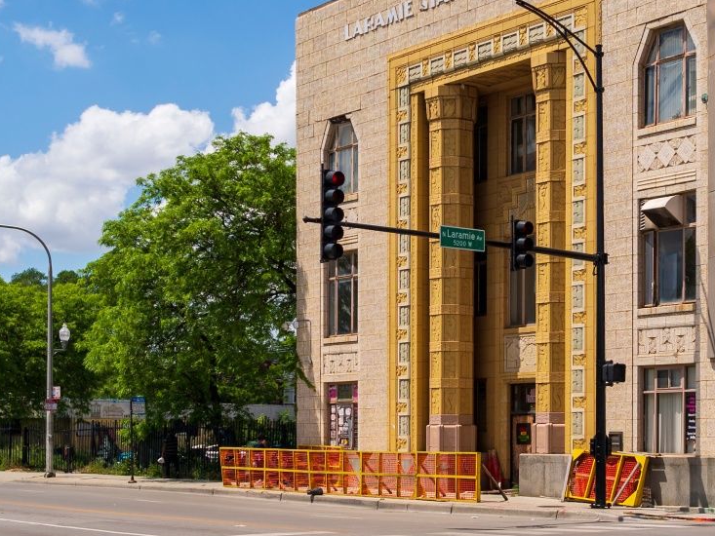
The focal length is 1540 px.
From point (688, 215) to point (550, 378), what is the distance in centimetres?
631

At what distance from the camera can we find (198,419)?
5618cm

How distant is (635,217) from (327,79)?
15582 millimetres

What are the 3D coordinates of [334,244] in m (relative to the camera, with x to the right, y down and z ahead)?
(-0.44, -0.47, 30.05)

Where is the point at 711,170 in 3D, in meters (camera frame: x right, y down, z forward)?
(8.05, -2.21, 34.39)

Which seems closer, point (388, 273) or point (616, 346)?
point (616, 346)

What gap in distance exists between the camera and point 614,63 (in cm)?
3740

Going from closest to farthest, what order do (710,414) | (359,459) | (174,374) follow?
(710,414) → (359,459) → (174,374)

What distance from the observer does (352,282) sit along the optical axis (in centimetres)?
4781

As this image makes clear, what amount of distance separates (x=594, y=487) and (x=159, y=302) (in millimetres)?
22287

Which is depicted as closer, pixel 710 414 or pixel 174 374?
pixel 710 414

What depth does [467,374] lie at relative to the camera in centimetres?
4371

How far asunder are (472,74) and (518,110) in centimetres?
216

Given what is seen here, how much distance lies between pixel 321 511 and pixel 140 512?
394 cm

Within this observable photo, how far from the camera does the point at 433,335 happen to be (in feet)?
144

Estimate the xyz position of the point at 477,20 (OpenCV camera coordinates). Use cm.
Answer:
(333, -690, 4247)

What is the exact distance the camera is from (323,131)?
162ft

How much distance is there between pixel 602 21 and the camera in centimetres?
3787

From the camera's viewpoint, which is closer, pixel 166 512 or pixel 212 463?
pixel 166 512

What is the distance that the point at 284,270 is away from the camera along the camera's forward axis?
54.6m

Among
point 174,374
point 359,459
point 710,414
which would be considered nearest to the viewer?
point 710,414

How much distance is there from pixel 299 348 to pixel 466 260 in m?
8.46

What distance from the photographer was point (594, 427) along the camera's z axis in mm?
36804
